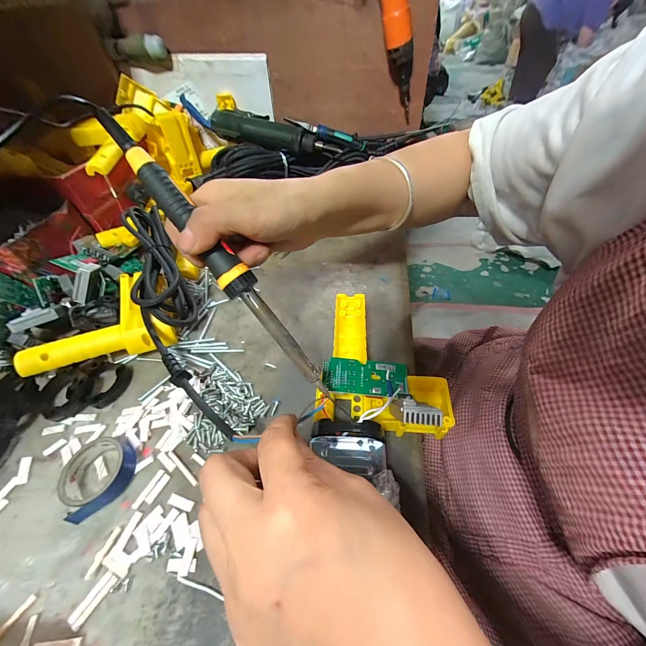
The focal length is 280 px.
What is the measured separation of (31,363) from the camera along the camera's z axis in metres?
0.292

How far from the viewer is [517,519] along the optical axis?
11.13 inches

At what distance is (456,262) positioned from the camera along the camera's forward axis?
1771 millimetres

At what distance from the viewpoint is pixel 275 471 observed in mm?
120

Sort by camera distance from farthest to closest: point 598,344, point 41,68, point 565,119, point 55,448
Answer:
point 41,68, point 55,448, point 565,119, point 598,344

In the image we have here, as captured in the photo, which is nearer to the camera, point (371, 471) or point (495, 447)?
point (371, 471)

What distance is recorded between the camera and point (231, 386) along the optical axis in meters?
0.293

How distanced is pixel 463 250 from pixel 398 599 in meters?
1.912

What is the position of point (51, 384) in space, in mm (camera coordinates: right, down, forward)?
(-294, 66, 306)

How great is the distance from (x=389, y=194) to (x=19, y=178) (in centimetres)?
55.4

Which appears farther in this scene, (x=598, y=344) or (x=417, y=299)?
(x=417, y=299)

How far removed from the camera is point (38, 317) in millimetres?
323

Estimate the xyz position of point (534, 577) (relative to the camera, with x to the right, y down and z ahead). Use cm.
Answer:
(19.9, 23.9, 26.5)

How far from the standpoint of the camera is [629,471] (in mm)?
161

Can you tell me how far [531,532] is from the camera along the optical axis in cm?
27.3

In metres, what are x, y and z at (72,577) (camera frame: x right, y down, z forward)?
(-0.183, 0.186, 0.206)

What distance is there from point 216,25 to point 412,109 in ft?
1.231

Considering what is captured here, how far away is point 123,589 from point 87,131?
0.628 m

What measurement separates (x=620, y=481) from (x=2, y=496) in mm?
458

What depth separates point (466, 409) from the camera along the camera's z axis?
36.9 cm

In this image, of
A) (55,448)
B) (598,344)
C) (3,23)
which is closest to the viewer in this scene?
(598,344)

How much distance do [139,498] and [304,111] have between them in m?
0.672

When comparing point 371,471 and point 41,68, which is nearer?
point 371,471
